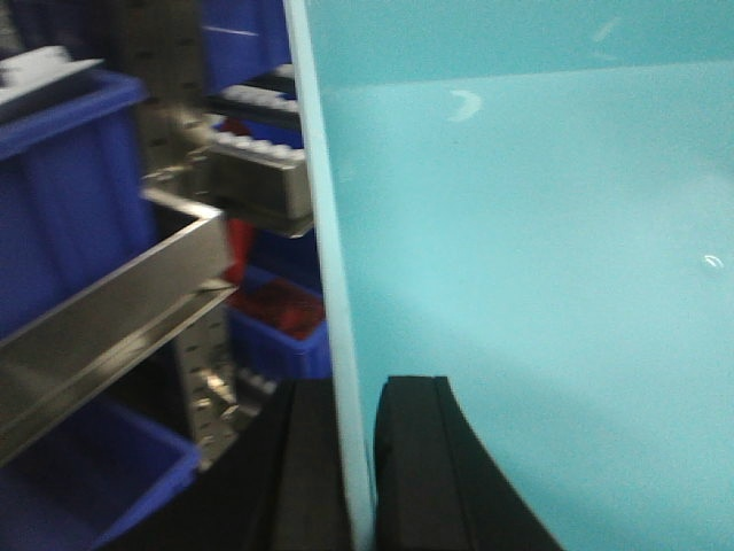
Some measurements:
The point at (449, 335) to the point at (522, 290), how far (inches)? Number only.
1.4
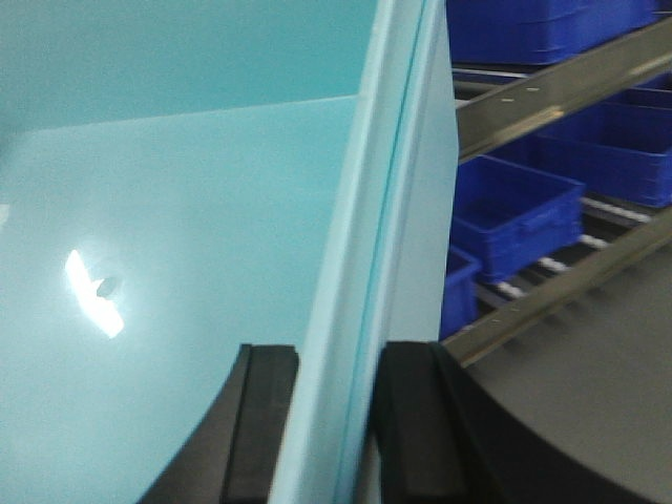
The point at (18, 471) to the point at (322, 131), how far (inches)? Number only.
7.6
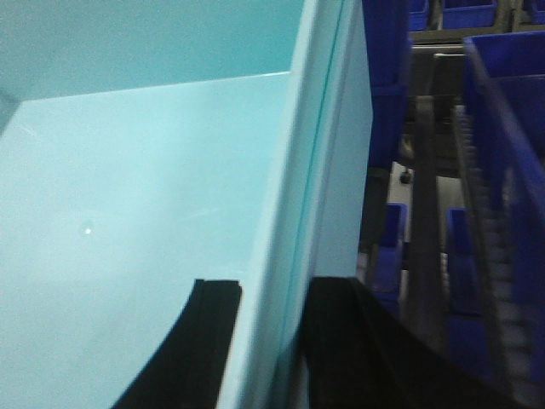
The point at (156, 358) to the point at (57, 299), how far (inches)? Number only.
7.4
